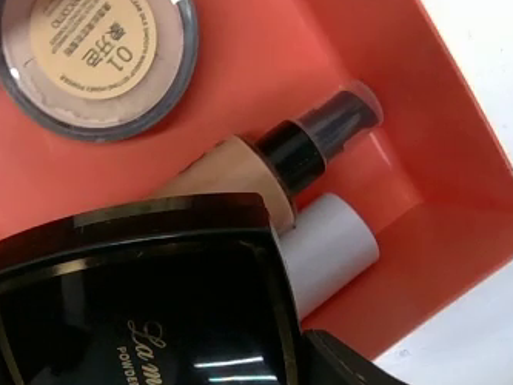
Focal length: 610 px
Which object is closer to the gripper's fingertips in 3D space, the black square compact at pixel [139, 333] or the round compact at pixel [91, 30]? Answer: The black square compact
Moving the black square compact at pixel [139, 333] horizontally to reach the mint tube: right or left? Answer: Right
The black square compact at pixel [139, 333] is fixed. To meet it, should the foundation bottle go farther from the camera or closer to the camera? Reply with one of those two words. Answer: Closer
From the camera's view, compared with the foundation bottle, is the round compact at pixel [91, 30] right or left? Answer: Left
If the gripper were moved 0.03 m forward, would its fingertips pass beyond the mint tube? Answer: Nope
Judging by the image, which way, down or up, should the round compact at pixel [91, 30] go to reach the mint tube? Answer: Down
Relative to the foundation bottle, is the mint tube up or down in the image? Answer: Down
